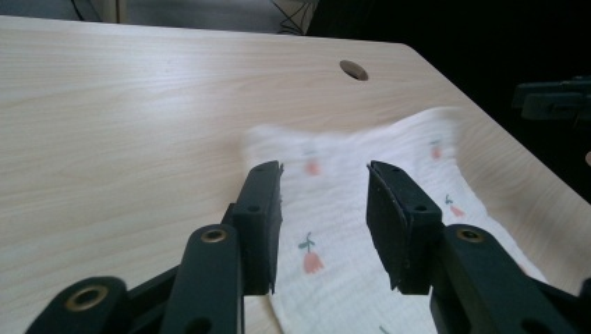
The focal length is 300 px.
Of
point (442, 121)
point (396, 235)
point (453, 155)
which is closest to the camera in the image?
point (396, 235)

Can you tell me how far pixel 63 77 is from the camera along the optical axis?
0.795ft

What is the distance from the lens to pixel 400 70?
20.54 inches

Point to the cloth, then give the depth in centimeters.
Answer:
(349, 235), 25.0 centimeters

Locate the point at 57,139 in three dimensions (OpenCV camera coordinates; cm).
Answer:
(-16.4, -1.9, 20.7)

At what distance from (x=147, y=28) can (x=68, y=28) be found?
7.1cm

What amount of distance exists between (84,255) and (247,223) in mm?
151

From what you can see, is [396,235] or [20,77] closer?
[396,235]

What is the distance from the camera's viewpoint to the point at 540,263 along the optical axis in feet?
1.061

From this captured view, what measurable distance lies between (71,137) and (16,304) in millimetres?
112

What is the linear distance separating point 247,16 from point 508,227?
192.6 cm

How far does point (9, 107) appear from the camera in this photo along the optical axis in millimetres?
209

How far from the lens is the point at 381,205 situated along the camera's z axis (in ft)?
0.296

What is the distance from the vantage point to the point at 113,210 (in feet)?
0.627

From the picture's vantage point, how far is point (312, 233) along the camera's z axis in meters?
0.237

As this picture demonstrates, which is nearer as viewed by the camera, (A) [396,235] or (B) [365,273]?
(A) [396,235]

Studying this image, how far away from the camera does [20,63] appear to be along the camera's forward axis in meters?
0.235

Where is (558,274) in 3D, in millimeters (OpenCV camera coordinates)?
(281, 116, 322)
